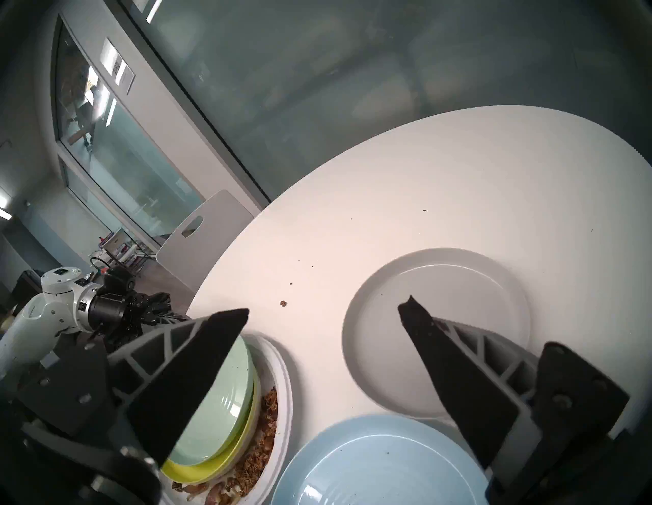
Query: Is pixel <332, 36> in excess of 320 millimeters from the lens?
Result: yep
Query: Is pixel <159, 171> in excess of 4000 millimeters from the lens?
Result: nope
Query: Is pixel <176, 329> in excess of 51 millimeters from the lens?
Result: yep
Query: Is pixel <397, 116> in excess of 400 millimeters from the lens?
Result: yep
Query: Is pixel <318, 121> in excess of 2000 millimeters from the lens?
Result: nope
Query: Is pixel <249, 177> in excess of 3000 millimeters from the lens?
Result: nope
Query: What's the camera's distance to pixel <210, 292>? No need to be exact.
Result: 567 millimeters
Query: Estimate the real-world distance between pixel <332, 36> and pixel <159, 171>. No need to be exact.
Result: 1980 millimeters
